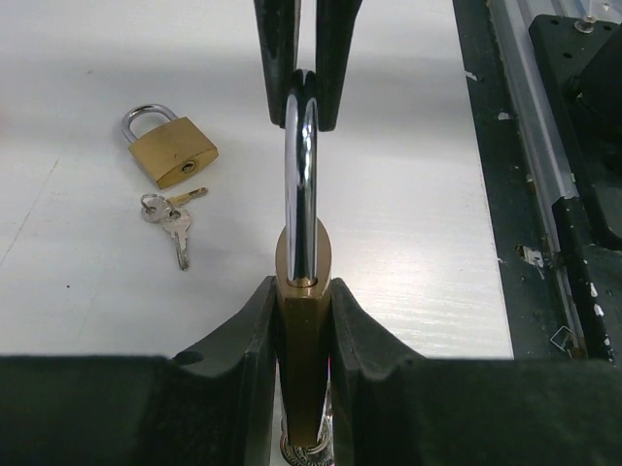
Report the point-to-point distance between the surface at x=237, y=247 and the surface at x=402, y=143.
Around 4.6 inches
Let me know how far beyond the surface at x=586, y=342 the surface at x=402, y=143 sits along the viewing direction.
Around 1.7 inches
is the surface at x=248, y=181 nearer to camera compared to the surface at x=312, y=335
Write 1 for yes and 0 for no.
0
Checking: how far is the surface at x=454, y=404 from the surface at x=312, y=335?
Around 2.6 inches
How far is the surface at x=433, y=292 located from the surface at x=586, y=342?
Around 3.2 inches
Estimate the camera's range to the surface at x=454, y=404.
Around 1.3 inches
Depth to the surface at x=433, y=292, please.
Around 7.1 inches
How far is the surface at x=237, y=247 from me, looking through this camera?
Around 7.3 inches
